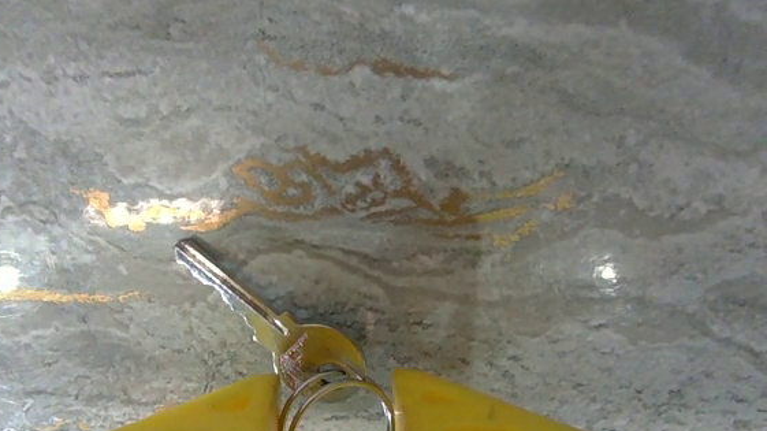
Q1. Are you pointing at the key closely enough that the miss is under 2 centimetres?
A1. Yes

